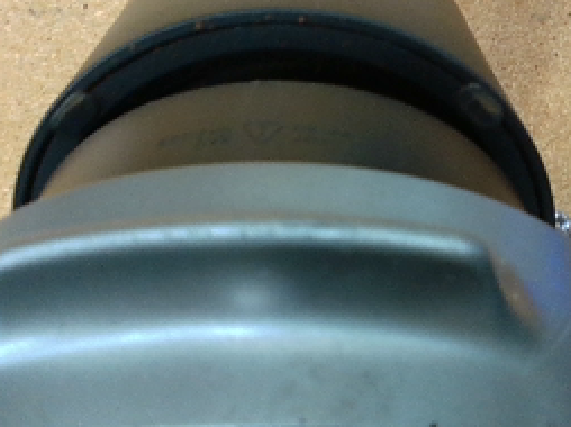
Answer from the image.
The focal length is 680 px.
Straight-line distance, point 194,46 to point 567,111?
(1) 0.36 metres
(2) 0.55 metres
(1) 0.36 metres
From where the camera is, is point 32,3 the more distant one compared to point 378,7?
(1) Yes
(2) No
(1) Yes
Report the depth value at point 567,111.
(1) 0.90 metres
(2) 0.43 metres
(2) 0.43 metres
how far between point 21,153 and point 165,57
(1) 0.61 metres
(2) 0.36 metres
(2) 0.36 metres
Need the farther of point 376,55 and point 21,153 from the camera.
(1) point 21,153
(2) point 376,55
(1) point 21,153
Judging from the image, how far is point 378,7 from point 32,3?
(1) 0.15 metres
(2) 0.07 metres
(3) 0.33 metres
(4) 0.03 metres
(3) 0.33 metres
